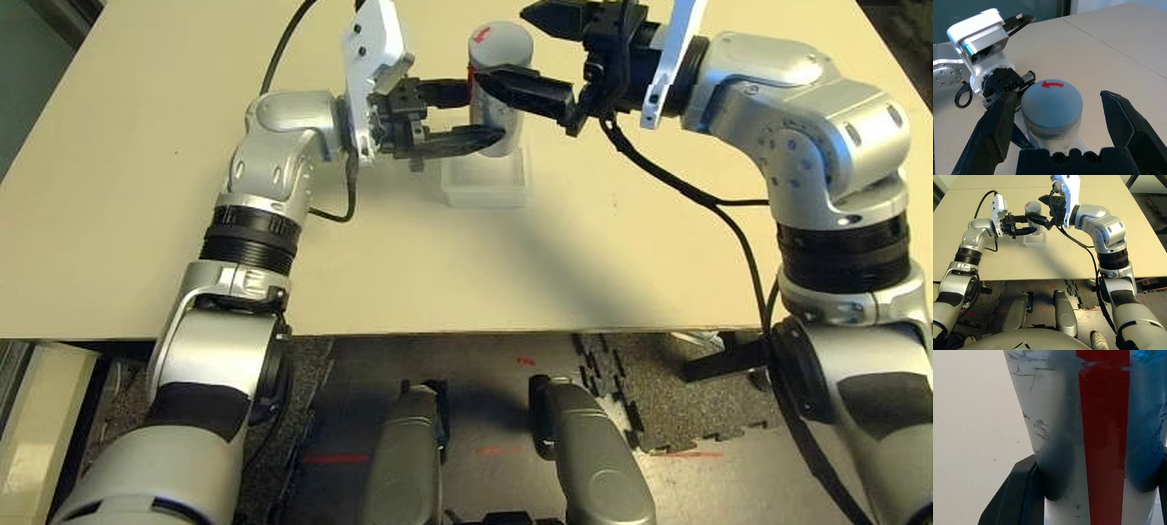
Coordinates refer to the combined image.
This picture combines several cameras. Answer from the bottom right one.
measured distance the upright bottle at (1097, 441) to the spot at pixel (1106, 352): 29mm
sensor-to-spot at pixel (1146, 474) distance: 110mm
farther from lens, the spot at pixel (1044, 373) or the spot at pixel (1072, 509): the spot at pixel (1072, 509)
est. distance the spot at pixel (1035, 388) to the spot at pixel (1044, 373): 7mm
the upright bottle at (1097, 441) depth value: 93mm
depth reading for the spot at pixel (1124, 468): 102mm
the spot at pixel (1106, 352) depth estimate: 75mm
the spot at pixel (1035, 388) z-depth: 88mm
